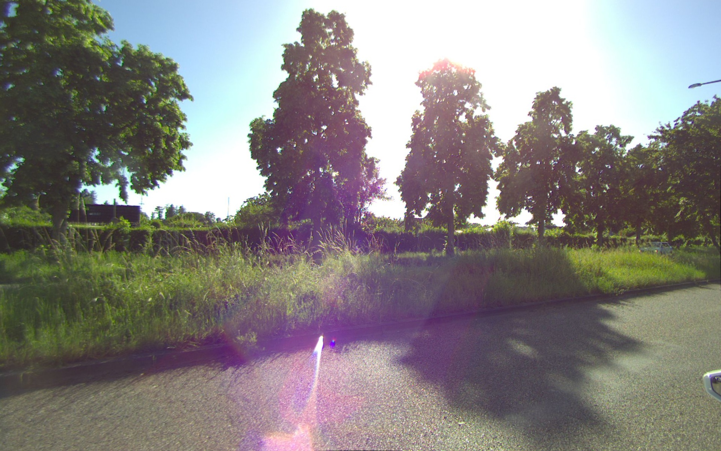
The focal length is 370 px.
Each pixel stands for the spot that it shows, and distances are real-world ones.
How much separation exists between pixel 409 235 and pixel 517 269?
21.8 m

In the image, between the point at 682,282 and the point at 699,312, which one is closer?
the point at 699,312

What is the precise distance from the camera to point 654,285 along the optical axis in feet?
34.1

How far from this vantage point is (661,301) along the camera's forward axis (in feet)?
27.2

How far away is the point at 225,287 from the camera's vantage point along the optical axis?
219 inches

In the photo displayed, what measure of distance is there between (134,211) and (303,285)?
26810mm

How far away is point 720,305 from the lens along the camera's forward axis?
7.94 m

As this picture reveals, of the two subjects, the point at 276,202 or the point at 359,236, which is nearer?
the point at 276,202

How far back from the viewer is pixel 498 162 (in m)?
38.7

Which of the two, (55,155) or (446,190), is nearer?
(55,155)

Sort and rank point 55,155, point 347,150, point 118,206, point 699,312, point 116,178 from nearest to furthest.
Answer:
1. point 699,312
2. point 55,155
3. point 116,178
4. point 347,150
5. point 118,206

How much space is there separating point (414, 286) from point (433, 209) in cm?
2277

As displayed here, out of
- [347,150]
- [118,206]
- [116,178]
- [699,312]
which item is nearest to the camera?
[699,312]

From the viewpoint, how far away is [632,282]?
998 cm

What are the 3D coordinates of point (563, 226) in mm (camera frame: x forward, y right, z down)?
(44778, 24195, -229)

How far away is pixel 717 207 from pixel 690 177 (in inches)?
74.3

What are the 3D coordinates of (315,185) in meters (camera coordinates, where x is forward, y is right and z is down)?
(22.50, -2.91, -2.53)

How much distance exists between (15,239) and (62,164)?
790 centimetres

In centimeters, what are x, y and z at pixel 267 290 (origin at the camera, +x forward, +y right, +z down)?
(538, -140, 87)

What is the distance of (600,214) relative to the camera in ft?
135

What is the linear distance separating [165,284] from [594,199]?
46.4 metres

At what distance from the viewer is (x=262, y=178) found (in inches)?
907

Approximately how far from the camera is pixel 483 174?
28895mm
